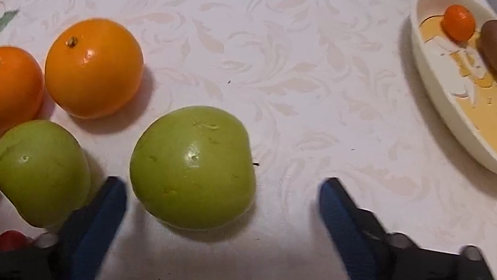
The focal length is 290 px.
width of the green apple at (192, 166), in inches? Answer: About 2.0in
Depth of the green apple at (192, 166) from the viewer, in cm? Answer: About 10.2cm
